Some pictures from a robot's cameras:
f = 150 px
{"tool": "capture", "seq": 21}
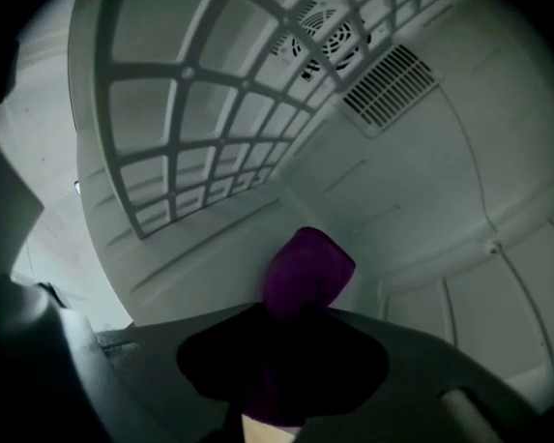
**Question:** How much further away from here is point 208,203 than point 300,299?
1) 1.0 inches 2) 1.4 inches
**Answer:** 2

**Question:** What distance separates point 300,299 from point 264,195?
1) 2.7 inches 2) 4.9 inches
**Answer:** 2

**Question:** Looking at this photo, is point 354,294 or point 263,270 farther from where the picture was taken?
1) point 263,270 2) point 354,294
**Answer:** 2

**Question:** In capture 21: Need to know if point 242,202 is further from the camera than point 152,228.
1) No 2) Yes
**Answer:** 2

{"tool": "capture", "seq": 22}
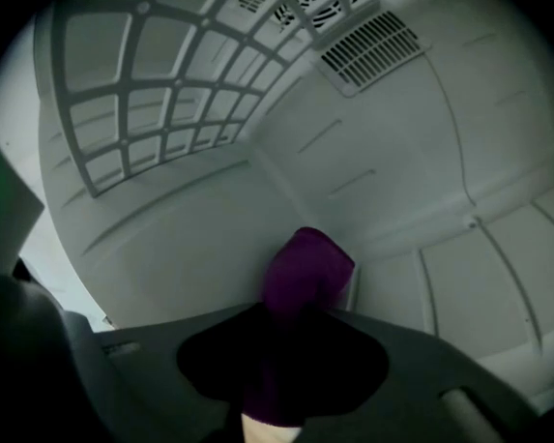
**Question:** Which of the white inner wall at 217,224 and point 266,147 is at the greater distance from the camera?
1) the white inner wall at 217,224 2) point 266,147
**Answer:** 2

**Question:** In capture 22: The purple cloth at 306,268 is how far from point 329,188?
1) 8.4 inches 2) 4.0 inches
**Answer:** 2

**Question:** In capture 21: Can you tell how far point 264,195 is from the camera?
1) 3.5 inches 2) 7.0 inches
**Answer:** 2

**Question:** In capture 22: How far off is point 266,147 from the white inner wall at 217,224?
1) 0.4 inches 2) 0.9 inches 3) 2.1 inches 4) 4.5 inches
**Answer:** 4

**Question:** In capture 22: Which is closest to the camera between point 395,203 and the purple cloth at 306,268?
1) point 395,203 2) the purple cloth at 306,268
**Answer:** 2

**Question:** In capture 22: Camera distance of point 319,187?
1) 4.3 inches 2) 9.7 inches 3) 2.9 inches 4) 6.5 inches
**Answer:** 4

